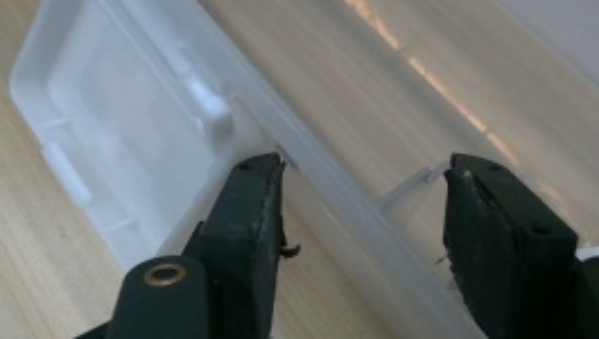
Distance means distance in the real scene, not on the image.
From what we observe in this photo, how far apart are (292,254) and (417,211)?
4.7 cm

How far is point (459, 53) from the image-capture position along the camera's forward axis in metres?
0.198

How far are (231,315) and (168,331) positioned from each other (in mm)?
14

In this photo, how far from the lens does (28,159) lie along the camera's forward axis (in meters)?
0.191

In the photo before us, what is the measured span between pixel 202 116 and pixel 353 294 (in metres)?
0.108

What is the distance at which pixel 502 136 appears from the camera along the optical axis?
0.607ft

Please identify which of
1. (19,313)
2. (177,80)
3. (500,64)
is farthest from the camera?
(500,64)

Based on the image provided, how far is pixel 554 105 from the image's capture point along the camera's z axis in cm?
18.8

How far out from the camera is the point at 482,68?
0.639 feet

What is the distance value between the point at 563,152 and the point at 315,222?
0.098 m

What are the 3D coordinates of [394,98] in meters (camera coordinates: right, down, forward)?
(0.038, -0.028, 0.192)

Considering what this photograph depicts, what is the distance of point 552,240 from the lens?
67mm

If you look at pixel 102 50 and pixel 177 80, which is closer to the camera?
pixel 177 80

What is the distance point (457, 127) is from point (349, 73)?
0.048 meters

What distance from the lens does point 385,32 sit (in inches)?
7.97

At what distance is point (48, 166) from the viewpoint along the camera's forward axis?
18.9cm

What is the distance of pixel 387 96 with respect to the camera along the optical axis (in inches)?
7.59

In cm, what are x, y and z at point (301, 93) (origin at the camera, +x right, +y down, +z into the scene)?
(0.1, -3.0, 19.5)

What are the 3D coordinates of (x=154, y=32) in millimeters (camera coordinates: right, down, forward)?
(-25, -24, 86)

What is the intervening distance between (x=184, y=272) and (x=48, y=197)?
0.139 meters

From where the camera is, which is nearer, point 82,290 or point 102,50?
point 102,50

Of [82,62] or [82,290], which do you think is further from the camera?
[82,290]

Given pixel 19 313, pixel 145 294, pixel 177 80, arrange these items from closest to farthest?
pixel 145 294 → pixel 177 80 → pixel 19 313
